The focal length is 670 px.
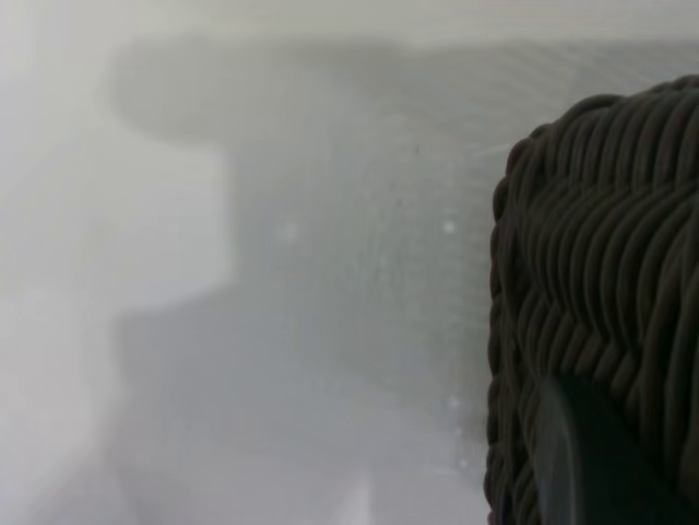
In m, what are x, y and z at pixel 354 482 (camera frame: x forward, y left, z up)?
(0.228, 0.001, -0.072)

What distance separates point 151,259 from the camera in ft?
0.679

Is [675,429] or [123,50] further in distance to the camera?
[123,50]

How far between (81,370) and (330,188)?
0.096 meters

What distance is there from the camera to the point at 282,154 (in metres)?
0.208

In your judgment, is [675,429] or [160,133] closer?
[675,429]

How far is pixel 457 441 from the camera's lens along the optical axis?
9.13 inches

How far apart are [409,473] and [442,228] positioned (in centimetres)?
8.5

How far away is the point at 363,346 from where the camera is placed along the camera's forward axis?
221 mm

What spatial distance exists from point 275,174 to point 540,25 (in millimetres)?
96

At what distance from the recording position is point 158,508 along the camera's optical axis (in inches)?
8.65

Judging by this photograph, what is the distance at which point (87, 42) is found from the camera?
0.194 metres

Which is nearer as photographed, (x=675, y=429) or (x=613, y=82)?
(x=675, y=429)

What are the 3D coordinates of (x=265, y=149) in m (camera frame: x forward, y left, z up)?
(0.207, 0.028, 0.037)

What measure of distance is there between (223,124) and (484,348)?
113mm

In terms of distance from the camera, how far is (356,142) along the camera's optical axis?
21.1 centimetres

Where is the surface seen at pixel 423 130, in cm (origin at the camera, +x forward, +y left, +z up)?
(21.3, -2.1, 4.5)

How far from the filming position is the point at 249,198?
8.20 inches

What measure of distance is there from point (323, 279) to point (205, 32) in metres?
0.082

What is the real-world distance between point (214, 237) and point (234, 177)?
0.065 feet

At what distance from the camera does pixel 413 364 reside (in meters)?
0.225
